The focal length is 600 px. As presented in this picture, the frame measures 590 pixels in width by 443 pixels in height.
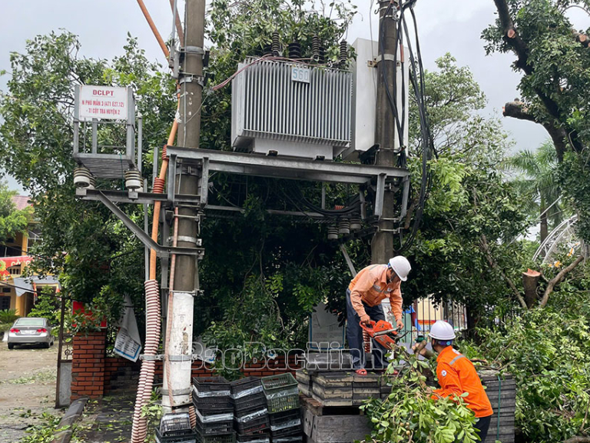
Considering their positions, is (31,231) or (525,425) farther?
(31,231)

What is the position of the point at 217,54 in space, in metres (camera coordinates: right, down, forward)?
(-1.28, -2.78, 9.93)

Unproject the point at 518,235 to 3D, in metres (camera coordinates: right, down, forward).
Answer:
(4.09, 0.26, 10.81)

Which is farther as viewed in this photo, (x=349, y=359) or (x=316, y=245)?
(x=316, y=245)

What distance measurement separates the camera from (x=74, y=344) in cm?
1083

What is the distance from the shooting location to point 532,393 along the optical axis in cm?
684

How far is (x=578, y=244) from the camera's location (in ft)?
59.1

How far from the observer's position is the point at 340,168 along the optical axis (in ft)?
26.9

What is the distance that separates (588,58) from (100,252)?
9874 millimetres

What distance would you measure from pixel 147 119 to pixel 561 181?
7797 mm

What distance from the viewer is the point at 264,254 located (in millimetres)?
10787

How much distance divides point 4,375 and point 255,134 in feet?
41.1

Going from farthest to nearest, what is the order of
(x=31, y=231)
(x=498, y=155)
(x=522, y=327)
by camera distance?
(x=31, y=231), (x=498, y=155), (x=522, y=327)

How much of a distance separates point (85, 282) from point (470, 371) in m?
7.59

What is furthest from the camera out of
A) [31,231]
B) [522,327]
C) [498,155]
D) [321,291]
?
[31,231]

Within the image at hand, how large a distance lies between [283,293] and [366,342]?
334 cm

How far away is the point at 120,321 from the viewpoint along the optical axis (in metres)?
11.2

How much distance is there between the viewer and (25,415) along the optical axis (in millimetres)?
10222

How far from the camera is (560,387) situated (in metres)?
6.57

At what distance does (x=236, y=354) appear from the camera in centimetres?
871

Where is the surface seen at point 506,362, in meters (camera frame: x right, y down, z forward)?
(2.59, 1.73, 7.25)

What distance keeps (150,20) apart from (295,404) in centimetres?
547

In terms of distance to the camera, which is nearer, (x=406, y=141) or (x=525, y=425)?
(x=525, y=425)
